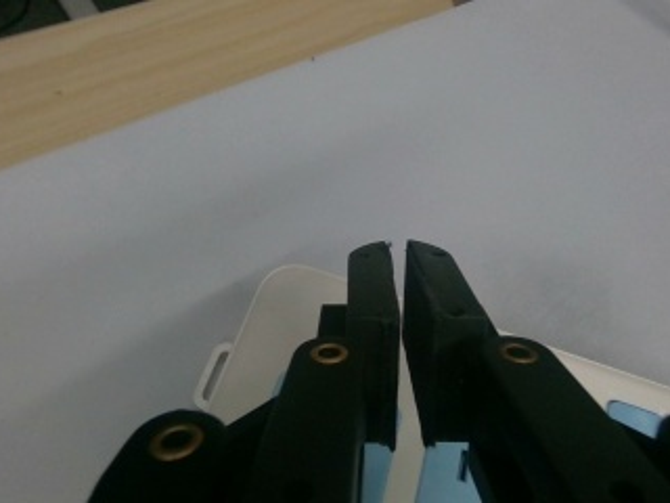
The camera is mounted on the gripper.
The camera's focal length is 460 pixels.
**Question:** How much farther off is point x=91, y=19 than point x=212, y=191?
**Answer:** 2.4 inches

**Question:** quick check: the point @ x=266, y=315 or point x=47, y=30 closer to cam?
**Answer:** the point @ x=266, y=315

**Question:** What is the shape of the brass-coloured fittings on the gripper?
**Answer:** The brass-coloured fittings are ring-shaped.

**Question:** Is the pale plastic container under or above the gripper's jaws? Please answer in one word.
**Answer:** Under.

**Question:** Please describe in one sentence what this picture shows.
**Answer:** The picture shows the dark jaws of a gripper above a pale plastic container with light blue areas, resting on a whitish surface with a wooden strip along its far side.

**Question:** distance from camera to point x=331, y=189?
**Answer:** 7.4 inches

